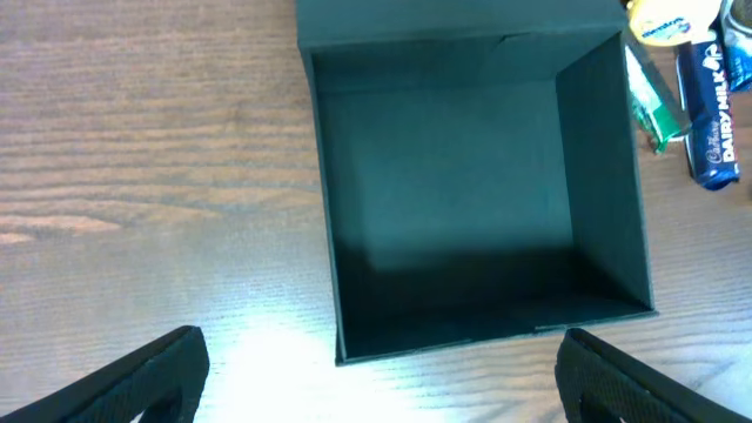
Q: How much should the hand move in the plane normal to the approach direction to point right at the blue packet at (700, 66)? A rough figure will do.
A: right by 26 cm, then up by 4 cm
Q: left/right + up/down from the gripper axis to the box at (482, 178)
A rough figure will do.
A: right by 8 cm, then down by 4 cm
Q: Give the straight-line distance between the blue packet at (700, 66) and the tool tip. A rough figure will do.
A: 37 cm
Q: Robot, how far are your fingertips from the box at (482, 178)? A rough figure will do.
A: 24 cm
